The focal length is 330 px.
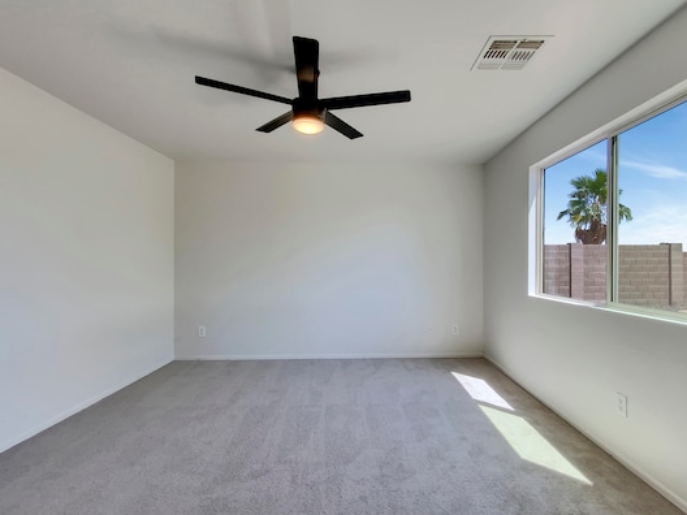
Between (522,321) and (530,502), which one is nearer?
(530,502)

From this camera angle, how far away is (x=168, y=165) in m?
4.11

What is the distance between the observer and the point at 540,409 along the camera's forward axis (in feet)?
8.50

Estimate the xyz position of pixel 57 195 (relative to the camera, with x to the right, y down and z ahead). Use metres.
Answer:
(-2.14, -0.47, 2.67)

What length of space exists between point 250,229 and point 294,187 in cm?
76

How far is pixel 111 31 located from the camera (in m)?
1.83

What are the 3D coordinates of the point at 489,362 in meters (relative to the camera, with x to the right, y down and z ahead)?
(1.77, 1.25, 3.81)

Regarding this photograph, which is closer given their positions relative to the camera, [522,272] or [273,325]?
[522,272]

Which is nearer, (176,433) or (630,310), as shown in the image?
(630,310)

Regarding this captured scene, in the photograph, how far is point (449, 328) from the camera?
408 centimetres

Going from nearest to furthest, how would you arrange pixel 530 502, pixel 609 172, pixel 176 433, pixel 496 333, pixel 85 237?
pixel 530 502 → pixel 609 172 → pixel 176 433 → pixel 85 237 → pixel 496 333

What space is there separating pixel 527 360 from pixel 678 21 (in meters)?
2.63

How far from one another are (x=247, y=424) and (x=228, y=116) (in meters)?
2.48

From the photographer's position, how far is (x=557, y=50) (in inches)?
68.9

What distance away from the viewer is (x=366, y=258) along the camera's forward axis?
13.5ft

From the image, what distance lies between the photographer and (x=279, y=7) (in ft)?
5.15

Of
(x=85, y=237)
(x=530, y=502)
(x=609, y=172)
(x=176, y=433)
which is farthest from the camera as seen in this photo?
(x=85, y=237)

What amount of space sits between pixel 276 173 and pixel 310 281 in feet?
4.64

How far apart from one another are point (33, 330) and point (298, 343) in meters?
2.37

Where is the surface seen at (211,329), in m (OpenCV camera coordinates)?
(-1.59, 0.88, 4.20)

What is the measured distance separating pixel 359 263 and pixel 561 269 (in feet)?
7.21

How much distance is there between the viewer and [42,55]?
2.09 metres

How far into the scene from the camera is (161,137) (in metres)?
3.40
